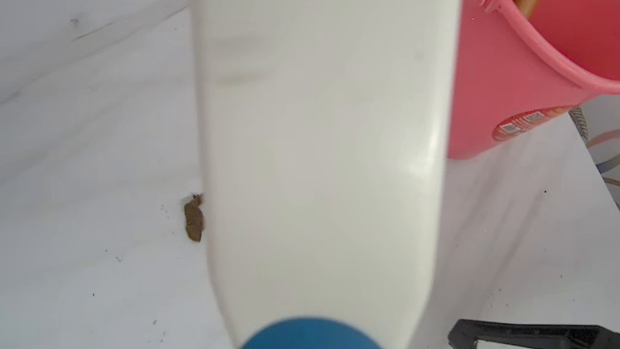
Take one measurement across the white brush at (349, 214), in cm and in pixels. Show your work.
True size ≈ 3.2 cm
Edges: (204, 214), (439, 214)
Size in the image = 439 − 204 = 235 px
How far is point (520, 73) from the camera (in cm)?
32.6
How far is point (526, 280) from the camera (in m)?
0.465
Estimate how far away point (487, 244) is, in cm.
45.9
